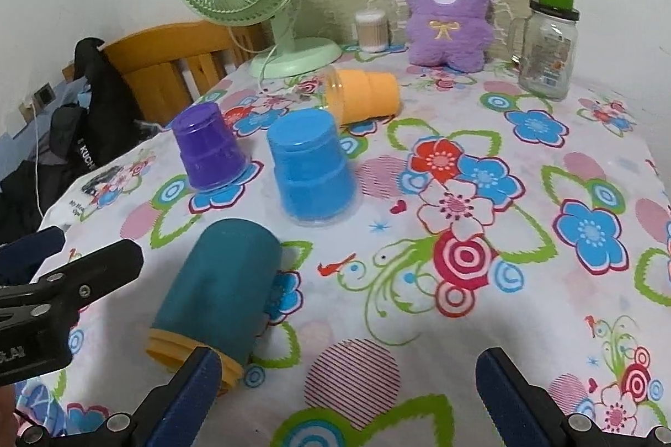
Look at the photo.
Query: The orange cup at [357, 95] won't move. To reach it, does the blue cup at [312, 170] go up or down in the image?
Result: Up
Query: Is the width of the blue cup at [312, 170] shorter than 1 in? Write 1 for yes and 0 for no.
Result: 0
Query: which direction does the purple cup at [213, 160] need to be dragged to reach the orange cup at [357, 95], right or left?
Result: Right
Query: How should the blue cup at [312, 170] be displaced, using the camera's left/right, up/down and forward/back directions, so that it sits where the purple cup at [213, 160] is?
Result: Left: 4.2 in, up: 1.3 in, forward: 2.5 in
